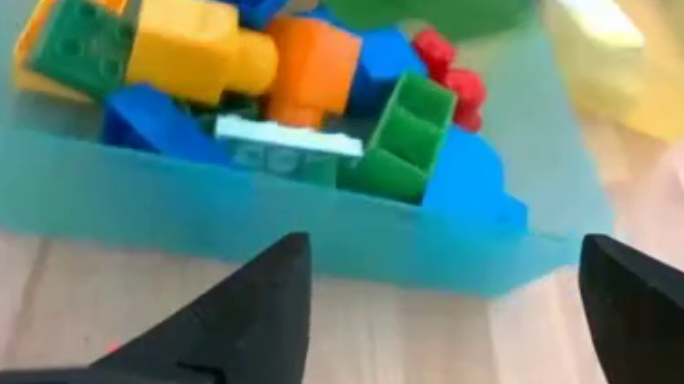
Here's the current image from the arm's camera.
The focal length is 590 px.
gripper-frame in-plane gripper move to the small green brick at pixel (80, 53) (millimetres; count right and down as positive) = -130, -17
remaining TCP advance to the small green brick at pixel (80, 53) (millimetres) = 124
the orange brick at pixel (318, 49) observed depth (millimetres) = 258
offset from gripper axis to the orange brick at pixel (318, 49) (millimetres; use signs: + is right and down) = -45, -12
